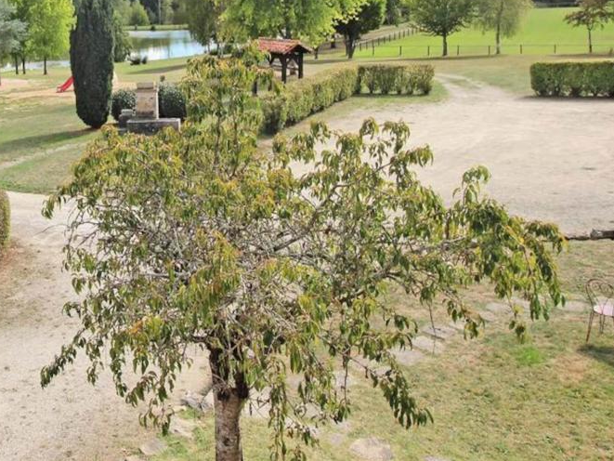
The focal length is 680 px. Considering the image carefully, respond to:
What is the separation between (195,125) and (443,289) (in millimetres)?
2017

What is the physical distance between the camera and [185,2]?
2101 inches

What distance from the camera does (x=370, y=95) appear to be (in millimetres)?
26985

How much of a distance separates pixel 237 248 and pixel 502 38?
191ft

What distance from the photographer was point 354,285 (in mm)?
3550

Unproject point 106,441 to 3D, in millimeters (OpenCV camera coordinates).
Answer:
(-1712, 1795, 5767)

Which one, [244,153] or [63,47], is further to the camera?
[63,47]

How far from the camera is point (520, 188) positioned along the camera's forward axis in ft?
44.9

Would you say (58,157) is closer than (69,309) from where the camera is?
No

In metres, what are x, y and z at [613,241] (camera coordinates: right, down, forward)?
(4.62, 0.16, 10.47)

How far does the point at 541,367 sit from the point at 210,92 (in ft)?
14.6

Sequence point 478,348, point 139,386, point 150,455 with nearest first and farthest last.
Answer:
point 139,386 → point 150,455 → point 478,348

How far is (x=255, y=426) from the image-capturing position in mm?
5908

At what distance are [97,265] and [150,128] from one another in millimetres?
14651

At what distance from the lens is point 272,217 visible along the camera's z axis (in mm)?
3989

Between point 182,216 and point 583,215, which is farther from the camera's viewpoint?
point 583,215

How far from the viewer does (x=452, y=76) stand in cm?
3214

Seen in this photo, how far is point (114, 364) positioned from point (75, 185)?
1.09 meters

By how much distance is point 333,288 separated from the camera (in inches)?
141

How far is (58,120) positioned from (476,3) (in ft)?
106

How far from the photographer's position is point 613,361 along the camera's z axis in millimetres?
6948

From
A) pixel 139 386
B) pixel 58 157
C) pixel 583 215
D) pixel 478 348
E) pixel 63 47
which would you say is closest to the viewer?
pixel 139 386

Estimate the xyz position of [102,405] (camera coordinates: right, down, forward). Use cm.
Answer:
(-192, 164, 633)
